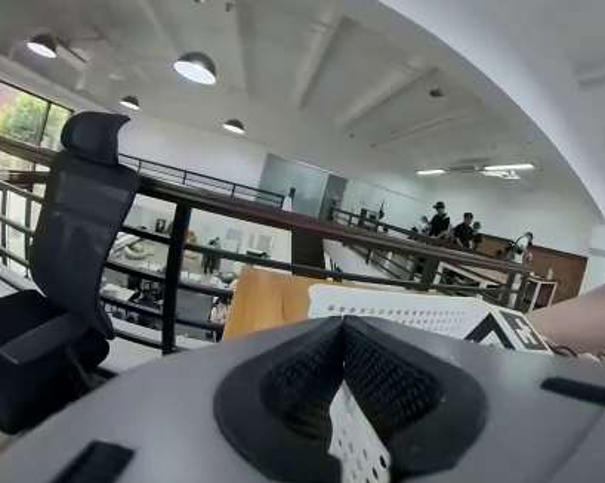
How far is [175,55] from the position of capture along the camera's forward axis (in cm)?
385.4

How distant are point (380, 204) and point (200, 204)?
20.558 ft

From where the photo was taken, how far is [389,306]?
30.9 cm

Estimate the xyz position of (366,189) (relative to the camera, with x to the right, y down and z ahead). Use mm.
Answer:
(1903, -1554, 6394)

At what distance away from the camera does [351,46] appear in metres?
2.694

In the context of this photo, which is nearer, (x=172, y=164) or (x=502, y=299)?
(x=502, y=299)

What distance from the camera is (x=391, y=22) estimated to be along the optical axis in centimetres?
78.7

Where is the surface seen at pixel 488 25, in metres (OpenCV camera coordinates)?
(1.290, -1.537, 0.792)

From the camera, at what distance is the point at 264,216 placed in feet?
2.976

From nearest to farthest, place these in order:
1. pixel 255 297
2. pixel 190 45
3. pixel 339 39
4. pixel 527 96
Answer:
pixel 255 297
pixel 527 96
pixel 339 39
pixel 190 45

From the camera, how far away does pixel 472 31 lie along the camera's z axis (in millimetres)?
785

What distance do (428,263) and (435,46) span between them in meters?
1.287

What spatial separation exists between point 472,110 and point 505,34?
8.474ft

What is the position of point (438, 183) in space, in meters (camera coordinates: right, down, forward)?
(4.147, -1.707, 5.861)

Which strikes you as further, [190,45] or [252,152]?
[252,152]

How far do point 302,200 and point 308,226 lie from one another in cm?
605.0

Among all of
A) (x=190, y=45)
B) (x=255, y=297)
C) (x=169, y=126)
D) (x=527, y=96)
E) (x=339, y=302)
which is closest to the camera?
(x=339, y=302)

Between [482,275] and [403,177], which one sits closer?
[482,275]

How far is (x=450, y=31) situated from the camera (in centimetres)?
76.5

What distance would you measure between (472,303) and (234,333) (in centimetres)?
50.8

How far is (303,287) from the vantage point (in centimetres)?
83.1

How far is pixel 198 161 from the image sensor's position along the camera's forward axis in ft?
19.996

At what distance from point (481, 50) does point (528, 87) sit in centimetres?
66.0
